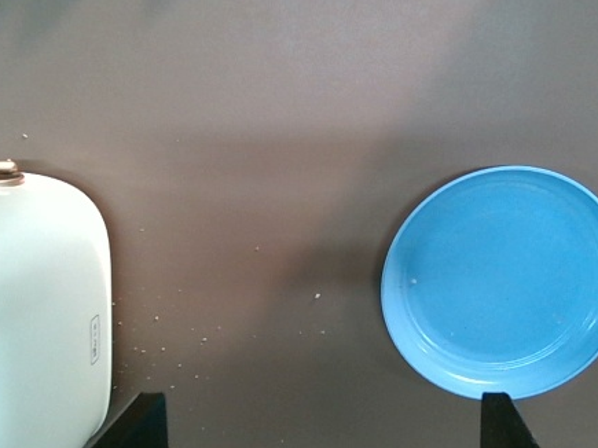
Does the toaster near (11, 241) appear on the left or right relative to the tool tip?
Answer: Left.
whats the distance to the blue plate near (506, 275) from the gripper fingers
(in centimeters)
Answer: Around 30.8 centimeters.
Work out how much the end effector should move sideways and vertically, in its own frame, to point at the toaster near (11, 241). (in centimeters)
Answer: 19.2 centimeters to the left and 2.7 centimeters up.
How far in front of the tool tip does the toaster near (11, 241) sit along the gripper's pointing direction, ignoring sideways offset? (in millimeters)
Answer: Around 146 millimeters.
